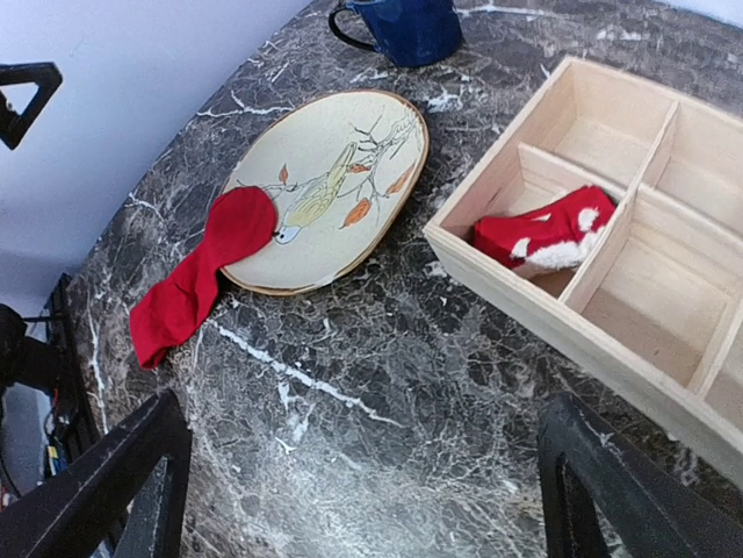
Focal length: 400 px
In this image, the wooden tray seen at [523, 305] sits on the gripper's right.
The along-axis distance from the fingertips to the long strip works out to 9.0 inches.
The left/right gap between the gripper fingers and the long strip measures 6.0 inches left.
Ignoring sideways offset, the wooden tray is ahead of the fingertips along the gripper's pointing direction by 3.6 inches.
